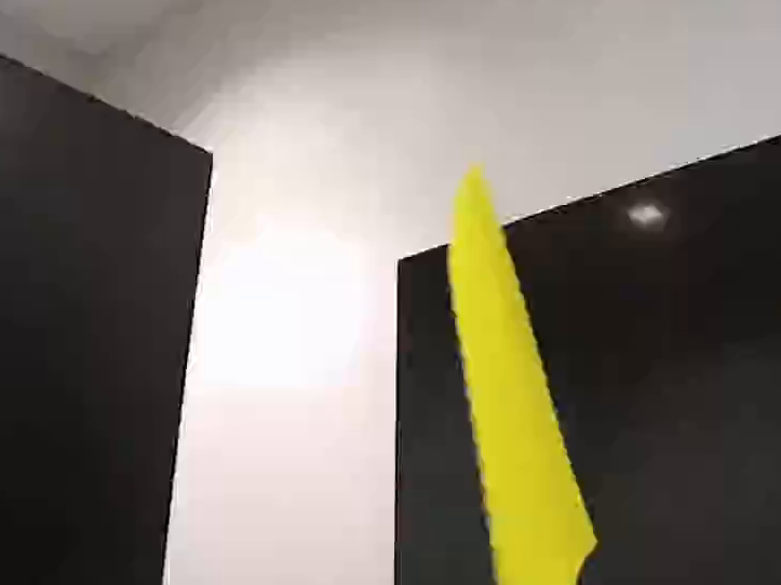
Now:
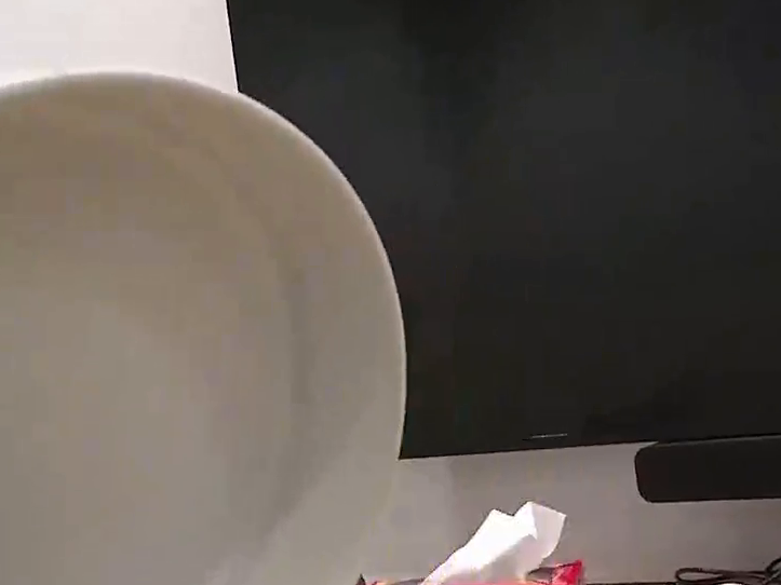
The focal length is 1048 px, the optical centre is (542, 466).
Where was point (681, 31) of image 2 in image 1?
[750, 438]
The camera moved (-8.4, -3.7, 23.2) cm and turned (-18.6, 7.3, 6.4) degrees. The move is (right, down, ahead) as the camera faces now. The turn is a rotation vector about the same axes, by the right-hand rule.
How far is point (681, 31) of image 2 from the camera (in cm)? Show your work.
In image 1: (750, 438)
Lens distortion: small
Corrected for the turn = (750, 438) rotated by (18.6, -7.3, -6.4) degrees = (598, 68)
Shift in x = 598 − 681 = -83 px
Pixels from centre = 598 − 542 = 56 px
Depth = (focal length × move right − pixels from centre × move ahead) / shift = (1048 × (-8.4) − 56 × 23.2) / (-83) = (-8803.2 − 1299.2) / (-83) = -10102.4 / (-83) = 121.7 cm
